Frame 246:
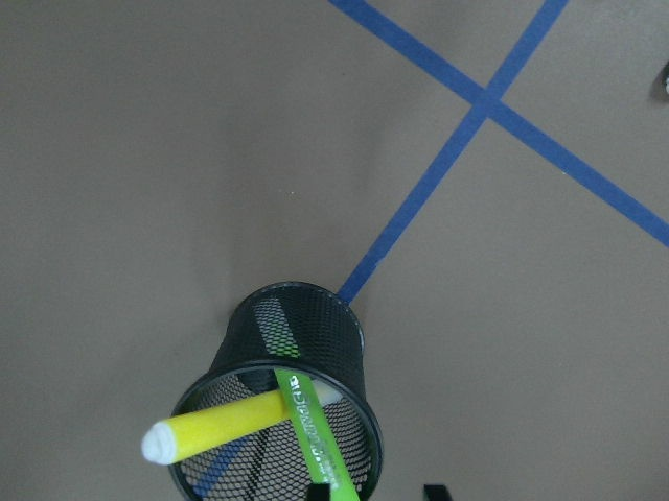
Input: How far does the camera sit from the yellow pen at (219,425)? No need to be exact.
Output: 20 cm
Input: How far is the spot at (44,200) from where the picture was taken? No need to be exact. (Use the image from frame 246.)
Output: 27 cm
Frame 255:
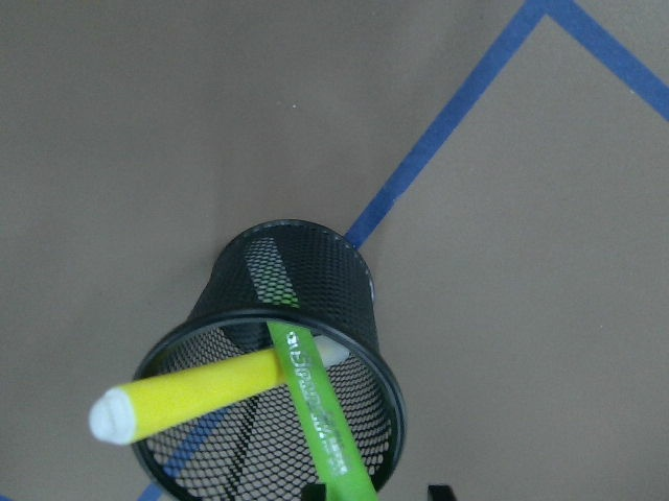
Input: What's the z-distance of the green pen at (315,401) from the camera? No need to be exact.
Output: 17 cm
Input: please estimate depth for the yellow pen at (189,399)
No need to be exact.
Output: 15 cm
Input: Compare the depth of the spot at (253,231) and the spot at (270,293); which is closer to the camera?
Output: The spot at (270,293)
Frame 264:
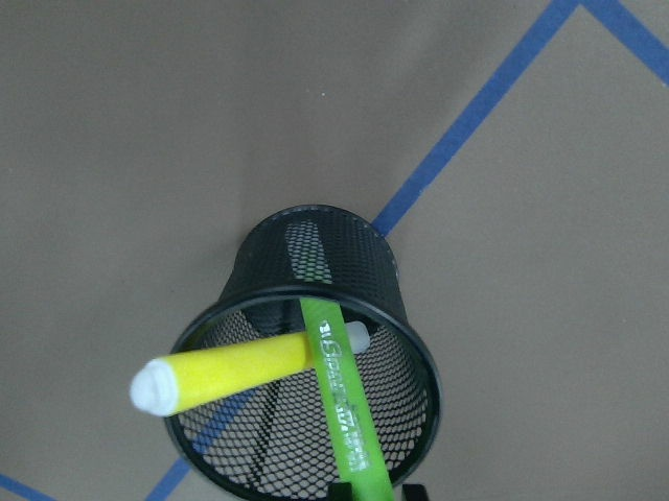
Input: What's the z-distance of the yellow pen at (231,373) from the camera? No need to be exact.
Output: 15 cm
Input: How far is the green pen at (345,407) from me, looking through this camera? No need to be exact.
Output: 17 cm
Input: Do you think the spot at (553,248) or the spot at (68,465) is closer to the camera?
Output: The spot at (553,248)
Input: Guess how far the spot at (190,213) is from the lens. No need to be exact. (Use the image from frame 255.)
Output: 23 cm
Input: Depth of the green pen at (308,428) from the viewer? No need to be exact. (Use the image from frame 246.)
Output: 22 cm
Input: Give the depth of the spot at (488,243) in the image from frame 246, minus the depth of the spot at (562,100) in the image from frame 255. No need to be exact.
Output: 6 cm
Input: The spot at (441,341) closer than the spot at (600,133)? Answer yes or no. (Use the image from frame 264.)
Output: No
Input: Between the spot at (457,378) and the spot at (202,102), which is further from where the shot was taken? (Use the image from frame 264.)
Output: The spot at (457,378)
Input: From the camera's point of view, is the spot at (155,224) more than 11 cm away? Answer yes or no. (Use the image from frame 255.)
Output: Yes
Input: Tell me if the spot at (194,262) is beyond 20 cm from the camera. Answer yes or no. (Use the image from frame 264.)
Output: Yes
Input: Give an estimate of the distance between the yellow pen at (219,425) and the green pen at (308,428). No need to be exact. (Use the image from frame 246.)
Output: 4 cm
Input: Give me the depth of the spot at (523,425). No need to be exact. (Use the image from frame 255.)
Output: 27 cm
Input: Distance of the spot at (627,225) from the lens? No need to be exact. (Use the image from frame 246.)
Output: 27 cm
